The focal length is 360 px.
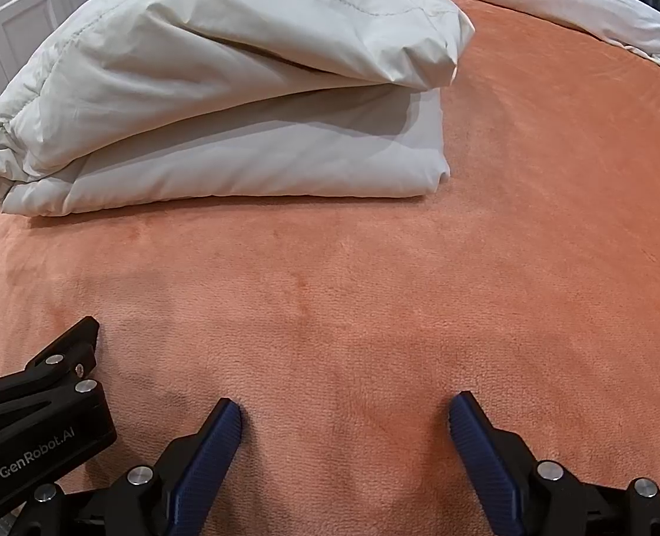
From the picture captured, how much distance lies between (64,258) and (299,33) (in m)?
0.168

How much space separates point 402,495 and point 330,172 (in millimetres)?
133

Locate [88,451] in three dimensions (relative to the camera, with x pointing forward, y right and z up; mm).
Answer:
(82, -77, -54)

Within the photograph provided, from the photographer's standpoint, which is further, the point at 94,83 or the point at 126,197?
the point at 126,197

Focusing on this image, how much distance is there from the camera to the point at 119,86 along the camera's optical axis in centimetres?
11.5

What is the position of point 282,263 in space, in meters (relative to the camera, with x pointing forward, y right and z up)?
(0.151, -0.020, 0.002)

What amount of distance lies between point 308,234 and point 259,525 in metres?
0.119

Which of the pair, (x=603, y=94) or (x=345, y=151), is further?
(x=603, y=94)

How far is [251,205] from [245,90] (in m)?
0.061

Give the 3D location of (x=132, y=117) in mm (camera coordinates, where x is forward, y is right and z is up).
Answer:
(126, -83, 66)

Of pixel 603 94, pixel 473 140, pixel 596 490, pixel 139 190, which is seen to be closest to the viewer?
pixel 596 490

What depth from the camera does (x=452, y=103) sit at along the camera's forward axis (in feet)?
0.758

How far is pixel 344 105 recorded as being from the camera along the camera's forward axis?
15.4cm

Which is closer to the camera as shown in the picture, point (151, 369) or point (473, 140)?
point (151, 369)

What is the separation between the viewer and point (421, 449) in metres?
0.105

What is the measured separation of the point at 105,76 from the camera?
112 mm

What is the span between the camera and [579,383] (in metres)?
0.111

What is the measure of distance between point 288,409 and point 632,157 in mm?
308

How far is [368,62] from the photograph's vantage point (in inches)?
4.53

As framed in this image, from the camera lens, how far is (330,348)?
0.419 ft

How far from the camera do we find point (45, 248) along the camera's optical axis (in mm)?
171

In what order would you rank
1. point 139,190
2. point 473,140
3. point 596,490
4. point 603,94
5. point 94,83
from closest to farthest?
point 596,490 → point 94,83 → point 139,190 → point 473,140 → point 603,94

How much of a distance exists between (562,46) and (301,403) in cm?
61.6
